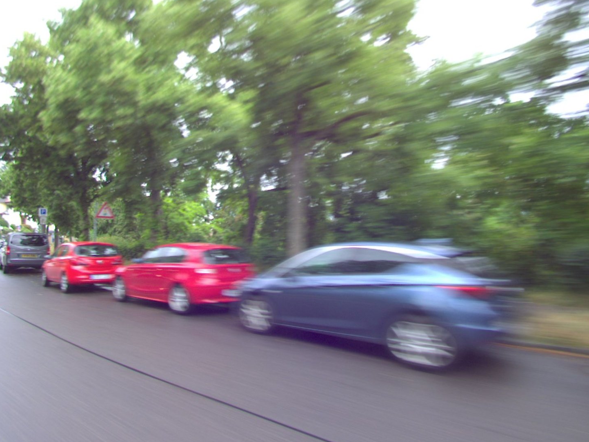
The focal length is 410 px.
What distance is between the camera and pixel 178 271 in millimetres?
7975

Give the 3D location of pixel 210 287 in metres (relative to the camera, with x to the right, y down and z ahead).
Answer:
(-1.62, 1.23, 7.67)

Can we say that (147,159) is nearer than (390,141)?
No

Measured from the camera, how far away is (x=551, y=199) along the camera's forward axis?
11.1 metres

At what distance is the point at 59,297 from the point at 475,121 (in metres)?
10.9

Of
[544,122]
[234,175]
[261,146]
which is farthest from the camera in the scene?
[234,175]

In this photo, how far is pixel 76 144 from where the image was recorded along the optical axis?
10624 mm

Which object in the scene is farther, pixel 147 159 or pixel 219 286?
pixel 147 159

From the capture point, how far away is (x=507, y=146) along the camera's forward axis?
7.07 meters

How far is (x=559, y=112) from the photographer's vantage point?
7143mm

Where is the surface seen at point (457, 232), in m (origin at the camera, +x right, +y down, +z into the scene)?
(4.74, 0.33, 12.34)

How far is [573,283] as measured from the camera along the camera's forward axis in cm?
946

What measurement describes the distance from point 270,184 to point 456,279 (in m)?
7.16

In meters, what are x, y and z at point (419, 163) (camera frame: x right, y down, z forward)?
(2.92, -1.32, 9.85)

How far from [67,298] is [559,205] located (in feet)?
43.5

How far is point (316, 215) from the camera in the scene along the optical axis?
16.7 m

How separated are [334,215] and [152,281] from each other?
8999 millimetres

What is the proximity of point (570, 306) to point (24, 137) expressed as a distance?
1868 centimetres

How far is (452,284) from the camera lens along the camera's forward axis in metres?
4.54

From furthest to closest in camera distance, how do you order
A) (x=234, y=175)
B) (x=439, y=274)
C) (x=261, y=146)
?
1. (x=234, y=175)
2. (x=261, y=146)
3. (x=439, y=274)

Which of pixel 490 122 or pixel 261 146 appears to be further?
pixel 261 146

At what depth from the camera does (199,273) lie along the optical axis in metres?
7.70

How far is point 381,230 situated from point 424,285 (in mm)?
8786
